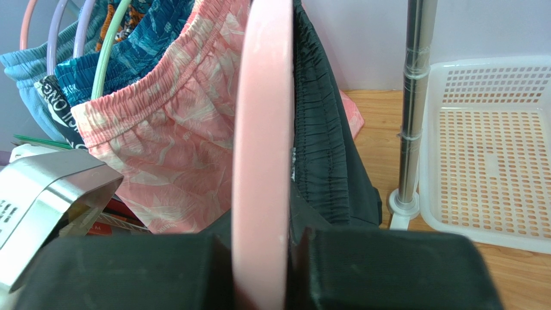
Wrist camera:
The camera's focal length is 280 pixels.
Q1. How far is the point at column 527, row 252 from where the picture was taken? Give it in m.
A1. 0.446 meters

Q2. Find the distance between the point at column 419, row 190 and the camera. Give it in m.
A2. 0.446 meters

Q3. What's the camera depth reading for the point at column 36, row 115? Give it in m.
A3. 0.379 meters

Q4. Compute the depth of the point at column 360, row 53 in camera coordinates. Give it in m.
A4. 0.620 meters

